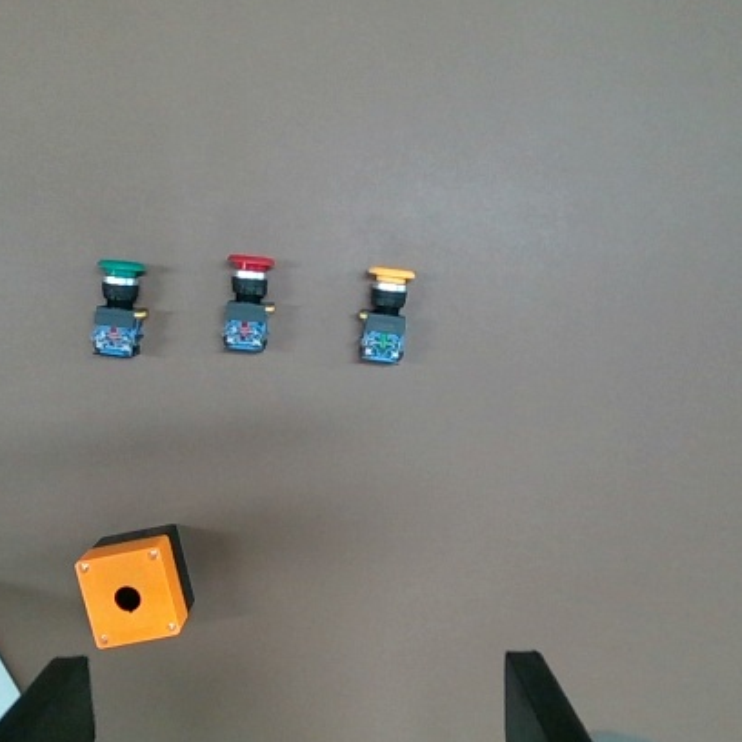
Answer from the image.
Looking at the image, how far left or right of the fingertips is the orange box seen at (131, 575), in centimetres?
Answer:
15.8 cm to the left
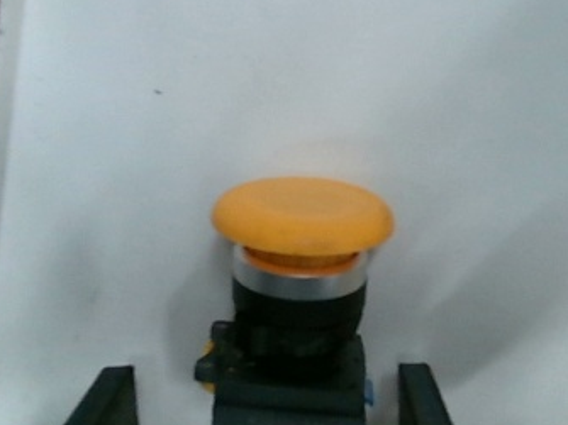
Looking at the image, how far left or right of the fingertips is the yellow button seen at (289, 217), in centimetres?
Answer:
0.6 cm to the right
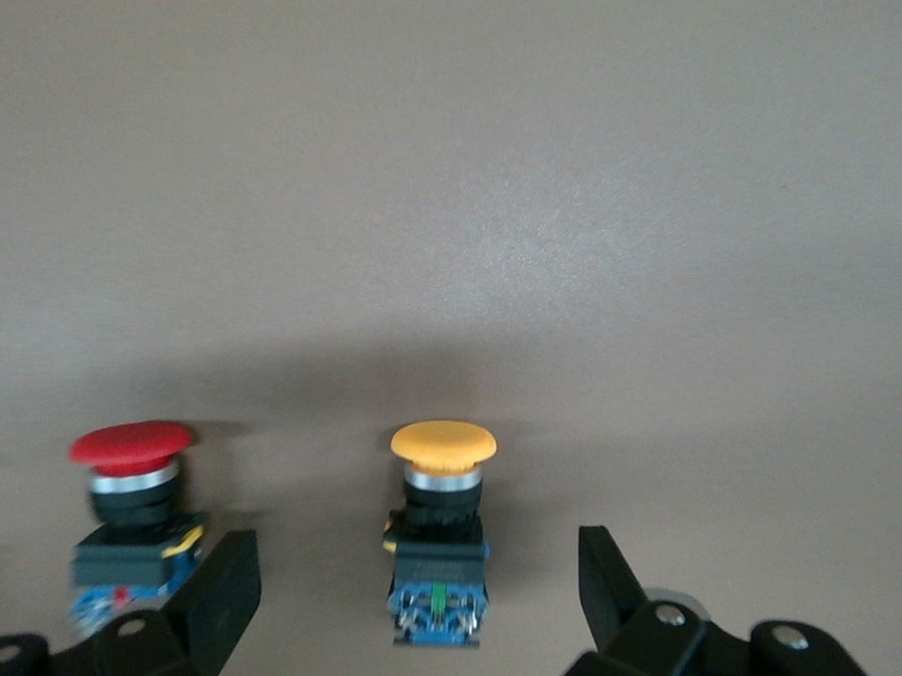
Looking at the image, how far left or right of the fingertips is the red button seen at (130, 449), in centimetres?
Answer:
10.6 cm to the left
